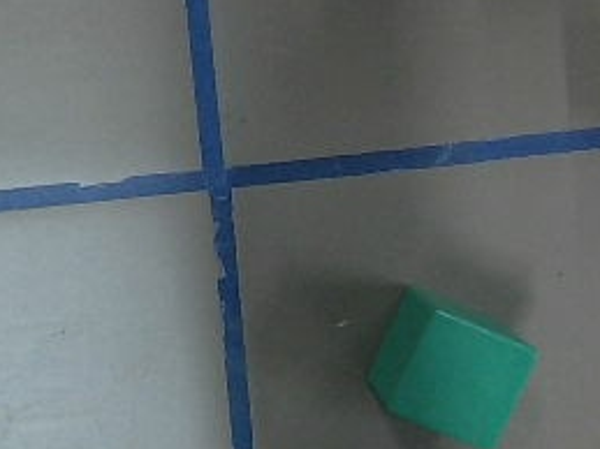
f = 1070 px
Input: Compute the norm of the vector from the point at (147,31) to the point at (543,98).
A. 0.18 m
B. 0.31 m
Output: A
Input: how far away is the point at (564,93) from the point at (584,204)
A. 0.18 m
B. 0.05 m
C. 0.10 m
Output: B
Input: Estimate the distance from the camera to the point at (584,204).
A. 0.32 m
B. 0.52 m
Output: B
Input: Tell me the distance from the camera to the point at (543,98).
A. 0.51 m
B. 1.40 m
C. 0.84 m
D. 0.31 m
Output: A
